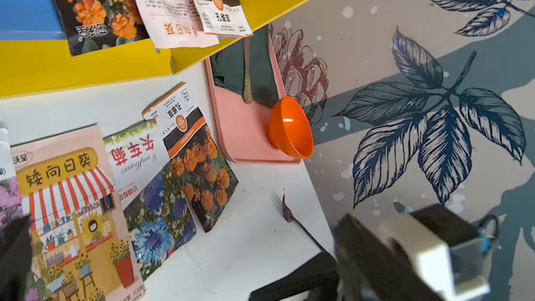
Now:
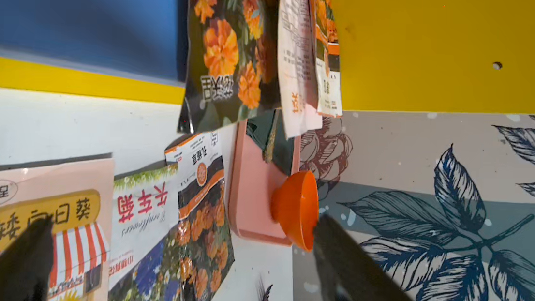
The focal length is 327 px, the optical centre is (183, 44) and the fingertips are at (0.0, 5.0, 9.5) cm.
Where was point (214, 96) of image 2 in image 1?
[90, 35]
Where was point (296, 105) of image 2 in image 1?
[171, 30]
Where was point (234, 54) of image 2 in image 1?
[101, 12]
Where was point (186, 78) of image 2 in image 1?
[64, 29]
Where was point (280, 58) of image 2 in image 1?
[141, 6]
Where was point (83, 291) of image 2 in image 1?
[102, 211]
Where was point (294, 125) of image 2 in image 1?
[170, 42]
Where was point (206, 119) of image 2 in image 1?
[84, 45]
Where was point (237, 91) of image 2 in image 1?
[112, 30]
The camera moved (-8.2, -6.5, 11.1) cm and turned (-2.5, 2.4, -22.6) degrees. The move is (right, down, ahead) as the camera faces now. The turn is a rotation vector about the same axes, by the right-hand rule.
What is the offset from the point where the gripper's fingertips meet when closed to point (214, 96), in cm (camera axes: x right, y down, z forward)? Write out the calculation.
In image 1: (90, 35)
Lens distortion: small
Without the rotation = (90, 35) rotated by (2.5, -2.4, 22.6) degrees = (89, -18)
Disparity in x = 89 − 214 = -125 px
Pixels from centre = 89 − 183 = -94 px
Depth = (focal length × move right − pixels from centre × move ahead) / disparity = (327 × (-8.2) − (-94) × 11.1) / (-125) = (-2681.4 − (-1043.4)) / (-125) = -1638 / (-125) = 13.1 cm
Right of the camera ≈ 1.2 cm
Down from the camera ≈ 1.9 cm
Offset = (right, down, depth) − fingertips = (1.2, 1.9, 13.1) − (0.0, 5.0, 9.5) = (1.2, -3.1, 3.6) cm
Would closing now pinch that exact spot? no
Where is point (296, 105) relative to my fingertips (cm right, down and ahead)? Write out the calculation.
In image 1: (171, 30)
Lens distortion: small
Without the rotation = (171, 30) rotated by (2.5, -2.4, 22.6) degrees = (167, 10)
Disparity in x = 167 − 296 = -129 px
Pixels from centre = 167 − 183 = -16 px
Depth = (focal length × move right − pixels from centre × move ahead) / disparity = (327 × (-8.2) − (-16) × 11.1) / (-129) = (-2681.4 − (-177.6)) / (-129) = -2503.8 / (-129) = 19.4 cm
Right of the camera ≈ 6.7 cm
Down from the camera ≈ 3.4 cm
Offset = (right, down, depth) − fingertips = (6.7, 3.4, 19.4) − (0.0, 5.0, 9.5) = (6.7, -1.6, 9.9) cm
Would closing now pinch that exact spot? no
